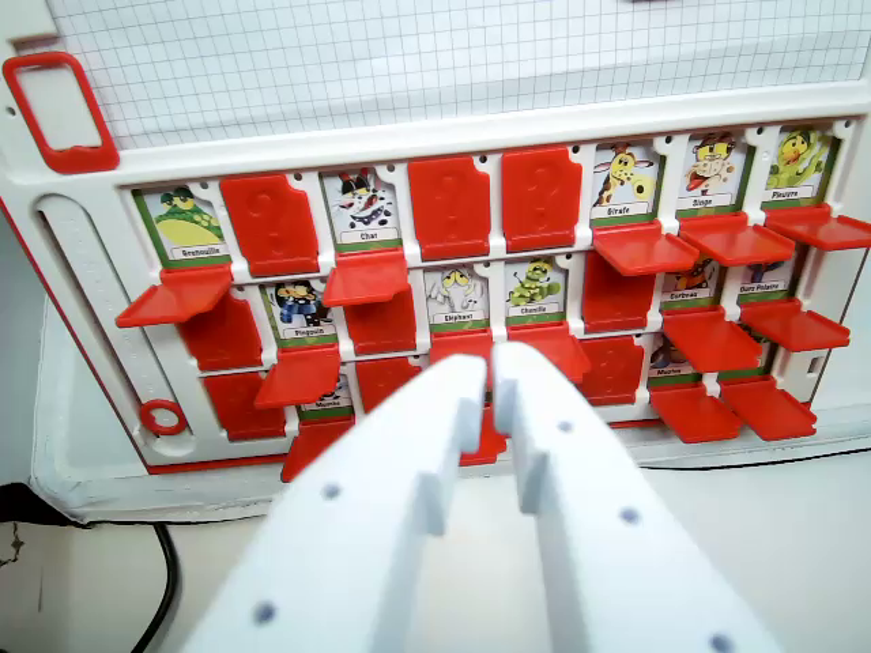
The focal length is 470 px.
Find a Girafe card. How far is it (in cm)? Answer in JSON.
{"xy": [625, 181], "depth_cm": 17.4}
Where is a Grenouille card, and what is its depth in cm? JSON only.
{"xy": [181, 222], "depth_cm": 16.9}
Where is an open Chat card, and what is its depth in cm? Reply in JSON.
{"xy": [359, 208], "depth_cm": 17.4}
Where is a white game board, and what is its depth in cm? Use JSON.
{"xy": [449, 134], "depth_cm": 15.5}
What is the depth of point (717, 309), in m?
0.196
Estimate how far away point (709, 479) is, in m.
0.230
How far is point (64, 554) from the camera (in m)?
0.229
